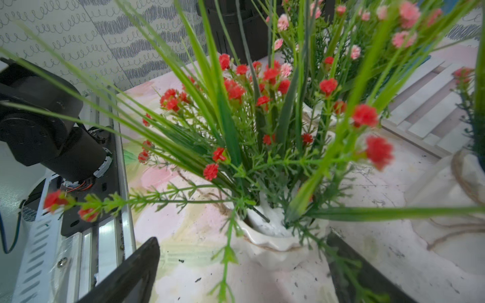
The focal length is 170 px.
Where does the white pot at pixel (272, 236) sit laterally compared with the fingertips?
Roughly 2.3 centimeters right for the white pot at pixel (272, 236).
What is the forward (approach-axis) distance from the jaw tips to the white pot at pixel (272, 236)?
2.1 centimeters or so.
